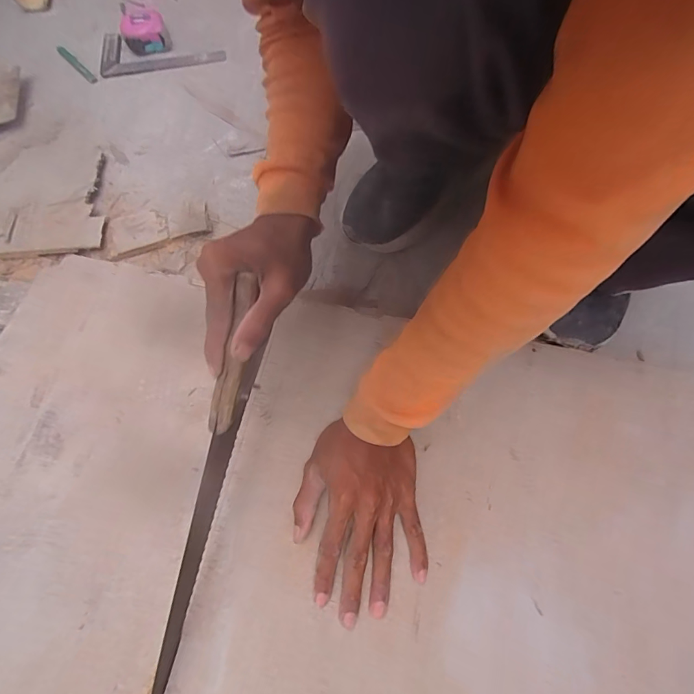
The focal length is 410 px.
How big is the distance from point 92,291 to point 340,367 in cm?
30.3

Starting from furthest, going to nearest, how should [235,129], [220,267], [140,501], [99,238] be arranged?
[235,129] → [99,238] → [140,501] → [220,267]

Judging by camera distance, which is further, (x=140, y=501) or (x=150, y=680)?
(x=140, y=501)

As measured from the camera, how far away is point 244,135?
0.648m

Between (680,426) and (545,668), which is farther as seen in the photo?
(680,426)

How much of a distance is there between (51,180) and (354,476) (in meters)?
0.624

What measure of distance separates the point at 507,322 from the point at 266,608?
0.314 m

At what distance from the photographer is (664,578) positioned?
0.366m

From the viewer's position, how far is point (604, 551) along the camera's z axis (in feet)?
1.238

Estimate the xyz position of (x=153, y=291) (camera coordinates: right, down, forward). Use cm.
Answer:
(-23.2, -6.7, 48.3)

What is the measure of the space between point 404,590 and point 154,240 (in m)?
0.518

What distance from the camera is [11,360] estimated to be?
431mm

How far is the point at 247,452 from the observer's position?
403mm

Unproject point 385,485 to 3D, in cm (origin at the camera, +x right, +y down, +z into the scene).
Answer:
(3.5, 12.4, 36.6)

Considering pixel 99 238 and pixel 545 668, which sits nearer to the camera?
pixel 545 668

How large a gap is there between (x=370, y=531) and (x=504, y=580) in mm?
132

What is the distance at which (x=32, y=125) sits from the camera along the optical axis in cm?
65.2

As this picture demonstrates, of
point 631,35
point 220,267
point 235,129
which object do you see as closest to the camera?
point 631,35

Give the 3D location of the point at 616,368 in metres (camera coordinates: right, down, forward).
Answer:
(0.290, 0.023, 0.439)

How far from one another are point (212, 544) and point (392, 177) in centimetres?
45.1

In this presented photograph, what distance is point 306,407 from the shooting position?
0.429 metres

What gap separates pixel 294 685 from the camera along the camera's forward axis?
1.092 ft

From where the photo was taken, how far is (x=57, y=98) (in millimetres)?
678
